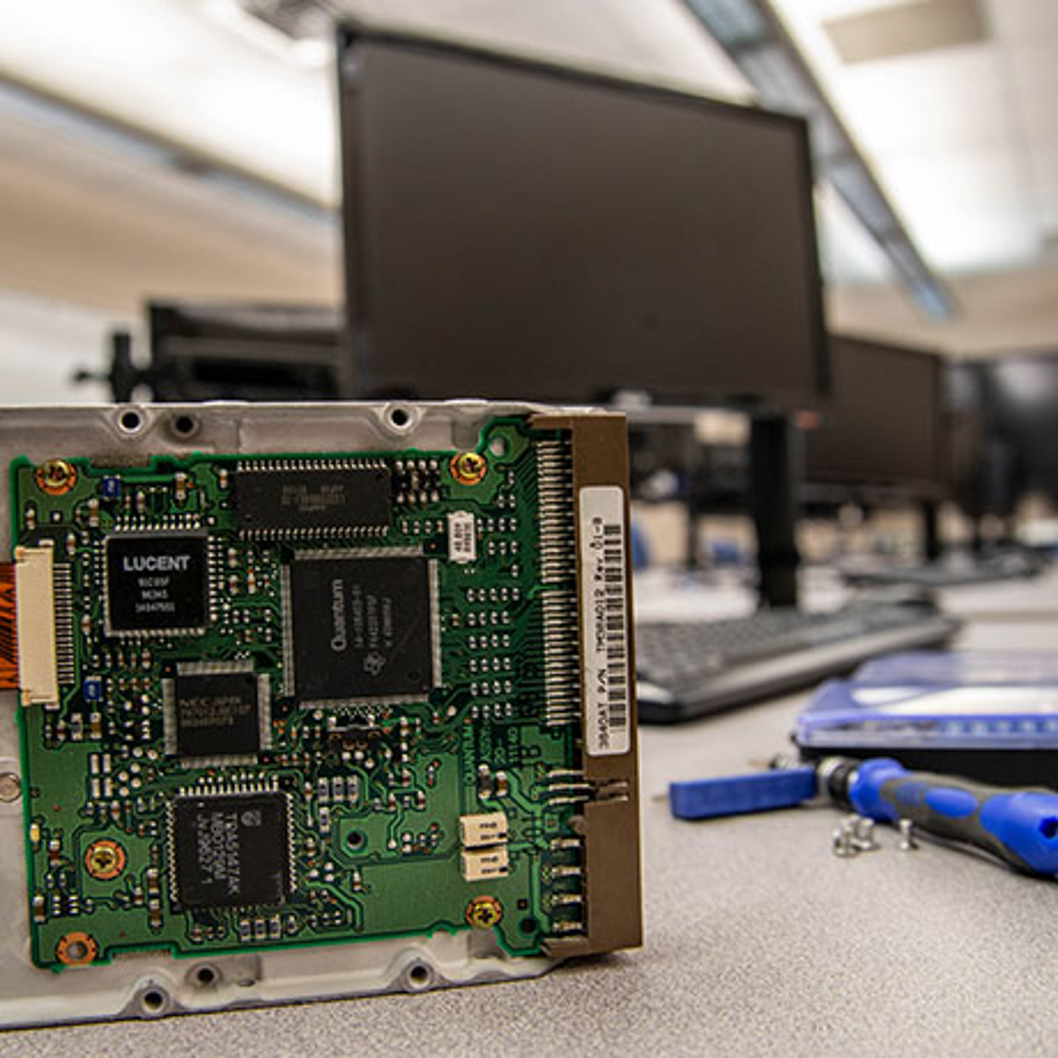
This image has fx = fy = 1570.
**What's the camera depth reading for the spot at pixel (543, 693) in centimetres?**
29.5 cm.

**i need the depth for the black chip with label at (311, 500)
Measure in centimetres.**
29.0 cm.

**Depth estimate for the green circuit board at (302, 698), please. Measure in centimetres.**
29.0 cm.

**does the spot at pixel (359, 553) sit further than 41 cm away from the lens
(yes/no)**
No.

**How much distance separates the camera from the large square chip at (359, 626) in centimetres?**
29.0 cm.

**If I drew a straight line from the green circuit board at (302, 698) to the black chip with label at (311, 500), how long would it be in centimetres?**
3.7 cm.

